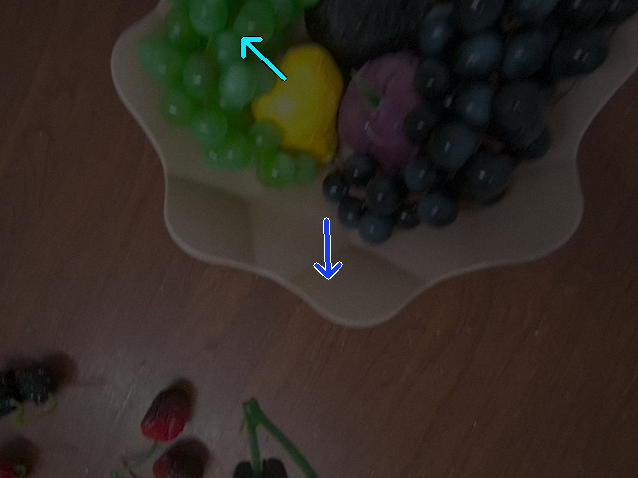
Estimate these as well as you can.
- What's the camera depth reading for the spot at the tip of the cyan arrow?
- approximately 201 mm
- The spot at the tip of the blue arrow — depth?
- approximately 215 mm
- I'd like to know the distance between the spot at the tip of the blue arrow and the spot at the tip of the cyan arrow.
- approximately 121 mm
